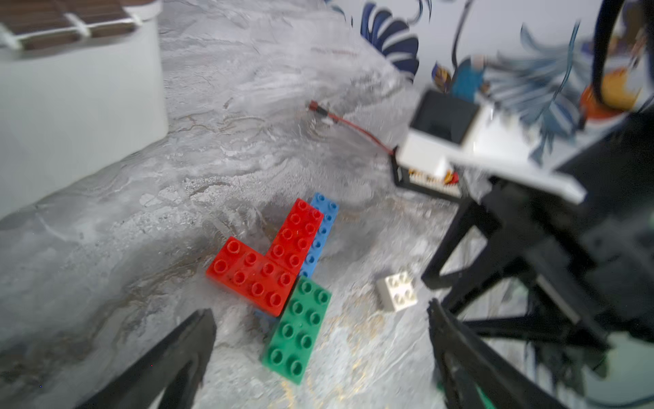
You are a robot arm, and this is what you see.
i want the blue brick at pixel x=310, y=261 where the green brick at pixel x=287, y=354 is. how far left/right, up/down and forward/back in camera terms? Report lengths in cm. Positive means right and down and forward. (-1.3, 4.7, -5.3)
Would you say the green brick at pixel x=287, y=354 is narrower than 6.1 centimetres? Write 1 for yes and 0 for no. 1
